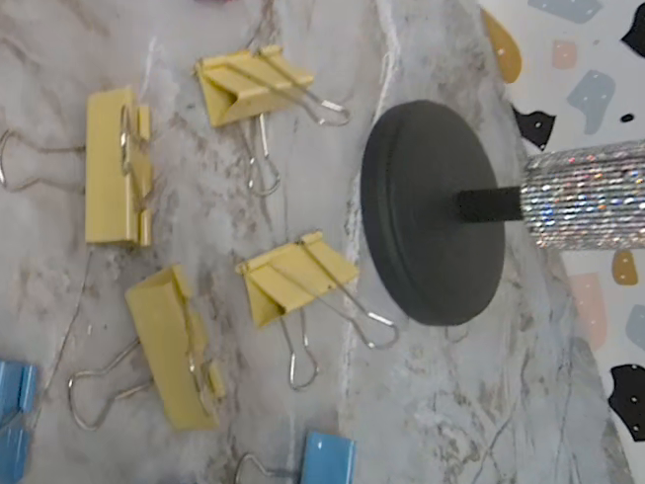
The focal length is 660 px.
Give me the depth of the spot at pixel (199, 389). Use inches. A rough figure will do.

9

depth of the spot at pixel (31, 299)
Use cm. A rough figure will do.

21

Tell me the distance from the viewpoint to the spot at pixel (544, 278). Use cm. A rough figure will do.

50

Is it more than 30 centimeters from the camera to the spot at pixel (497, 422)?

Yes.

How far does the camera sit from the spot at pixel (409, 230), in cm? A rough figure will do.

35

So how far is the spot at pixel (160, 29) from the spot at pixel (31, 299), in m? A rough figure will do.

0.12

